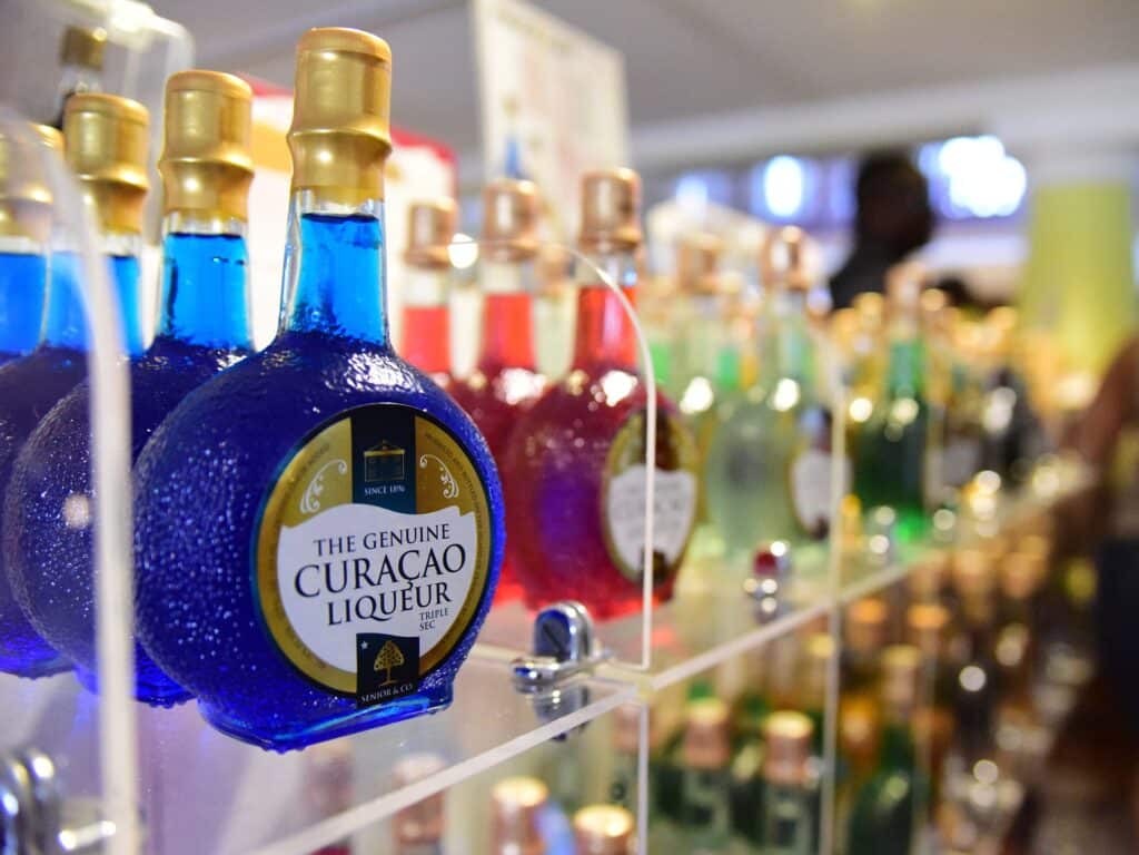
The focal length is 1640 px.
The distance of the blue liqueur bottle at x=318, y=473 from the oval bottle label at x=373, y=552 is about 1.3 inches.
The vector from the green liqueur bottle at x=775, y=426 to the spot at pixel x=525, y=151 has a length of 16.5 inches.
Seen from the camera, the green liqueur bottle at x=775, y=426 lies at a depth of 36.5 inches.
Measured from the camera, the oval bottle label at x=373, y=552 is 20.1 inches away.
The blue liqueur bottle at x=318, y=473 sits 19.5 inches from the camera.
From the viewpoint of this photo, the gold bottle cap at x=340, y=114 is 19.3 inches away.
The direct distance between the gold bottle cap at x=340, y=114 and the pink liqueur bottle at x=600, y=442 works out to 9.3 inches.
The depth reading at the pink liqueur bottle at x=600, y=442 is 27.1 inches.
